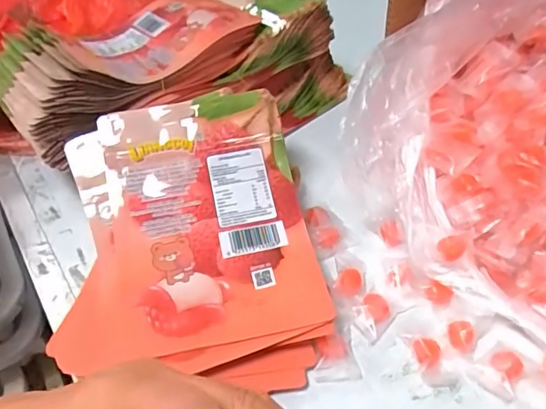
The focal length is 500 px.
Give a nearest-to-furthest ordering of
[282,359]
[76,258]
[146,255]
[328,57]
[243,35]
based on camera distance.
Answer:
[282,359] → [146,255] → [76,258] → [243,35] → [328,57]

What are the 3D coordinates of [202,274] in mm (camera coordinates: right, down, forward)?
(-56, 55, 396)

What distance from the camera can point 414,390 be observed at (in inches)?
14.09

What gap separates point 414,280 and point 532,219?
10.1 cm

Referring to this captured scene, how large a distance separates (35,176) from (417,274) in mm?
412

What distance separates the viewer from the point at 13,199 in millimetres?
526

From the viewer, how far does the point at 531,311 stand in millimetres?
368

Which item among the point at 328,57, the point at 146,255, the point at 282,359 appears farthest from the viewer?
the point at 328,57

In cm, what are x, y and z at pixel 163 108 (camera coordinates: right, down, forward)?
(-9.9, -8.7, 45.1)

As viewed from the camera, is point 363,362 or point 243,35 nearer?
point 363,362

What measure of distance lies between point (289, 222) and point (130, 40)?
29.7cm

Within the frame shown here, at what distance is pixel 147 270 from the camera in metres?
0.403

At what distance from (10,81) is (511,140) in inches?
18.32

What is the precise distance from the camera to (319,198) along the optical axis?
1.683ft

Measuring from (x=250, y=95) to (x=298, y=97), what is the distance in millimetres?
153

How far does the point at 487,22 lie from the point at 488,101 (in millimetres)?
63

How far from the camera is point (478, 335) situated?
37.8 cm

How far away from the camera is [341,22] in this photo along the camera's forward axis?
1148 mm

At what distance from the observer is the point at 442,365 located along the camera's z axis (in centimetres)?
36.9

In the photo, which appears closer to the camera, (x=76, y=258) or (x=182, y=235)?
(x=182, y=235)

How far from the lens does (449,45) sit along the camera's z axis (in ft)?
1.308

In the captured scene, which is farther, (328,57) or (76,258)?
(328,57)

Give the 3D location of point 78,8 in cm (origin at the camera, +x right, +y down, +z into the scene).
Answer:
(-22.6, -22.8, 58.2)
